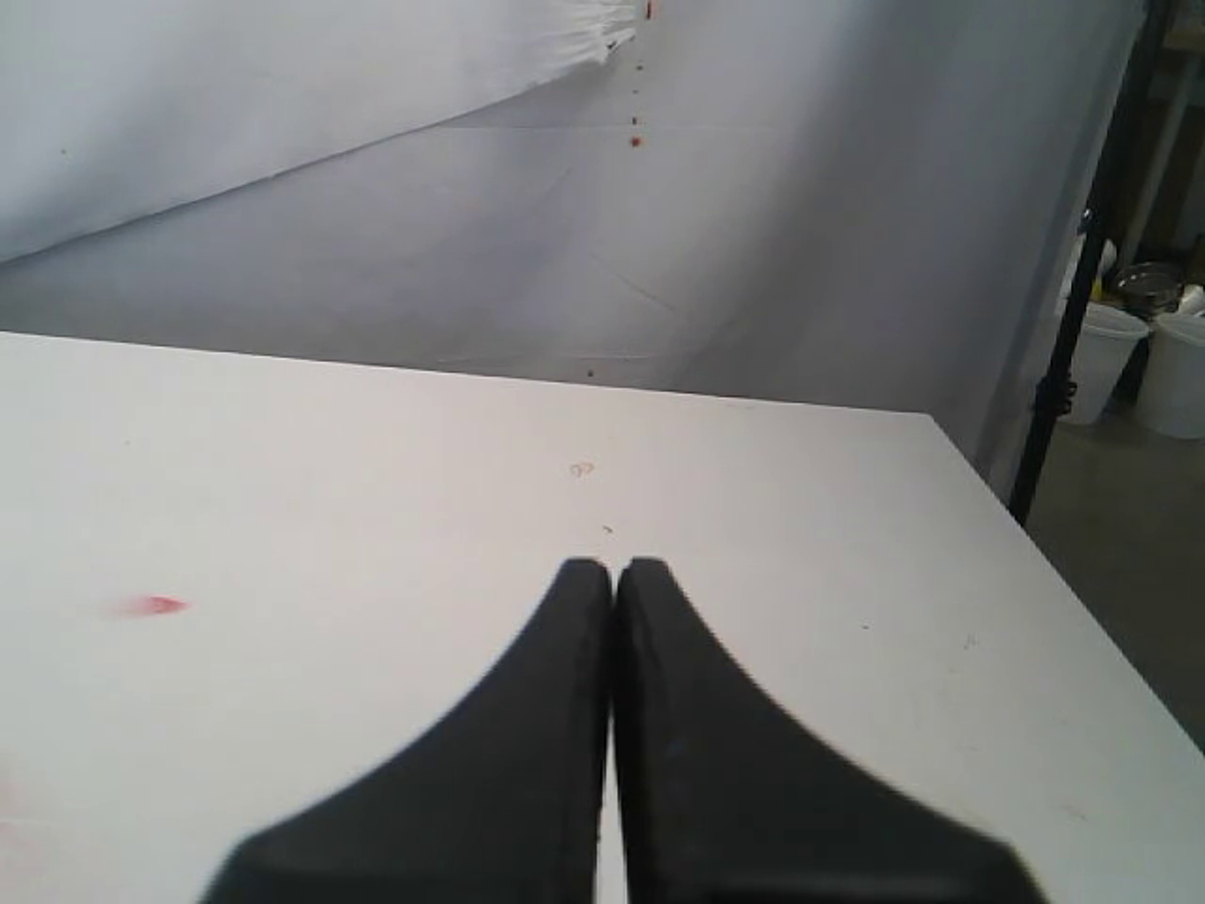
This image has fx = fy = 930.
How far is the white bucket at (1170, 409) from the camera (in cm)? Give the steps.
True span ≈ 33.5 cm
Edge pixels: (1170, 315), (1170, 435)
Apparent span = 435 − 315 = 120 px
Distance = focal length × true span ÷ apparent span = 930 × 33.5 ÷ 120 = 259.6 cm
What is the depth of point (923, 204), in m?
0.954
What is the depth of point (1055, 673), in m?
0.461
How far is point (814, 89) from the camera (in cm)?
90.3
